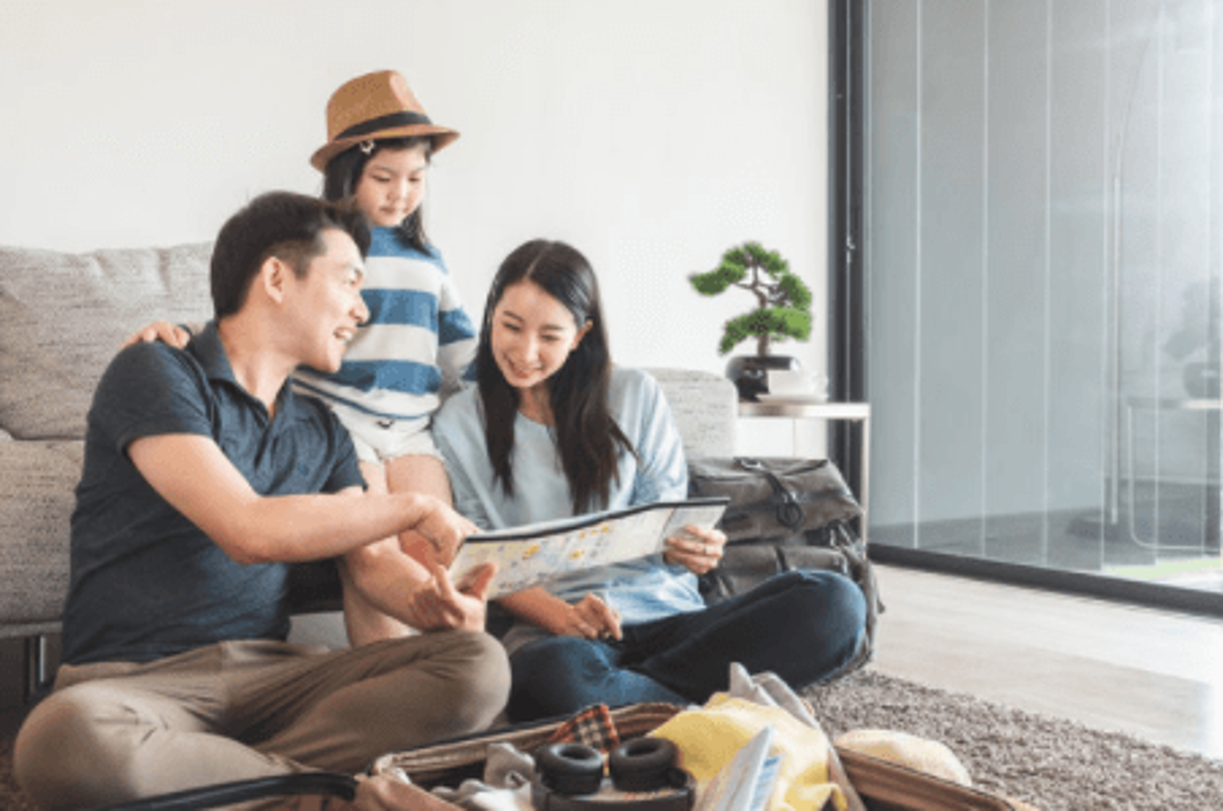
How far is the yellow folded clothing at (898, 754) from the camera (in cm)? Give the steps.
Edge pixels: (834, 740), (973, 783)
Real size ≈ 14.4 cm
Size in the image = sqrt((973 - 834)^2 + (783 - 740)^2) = 145 px
Focal length ≈ 1120 px
Distance from the camera = focal length * real size / size in the image = 1120 * 14.4 / 145 = 111.2 cm
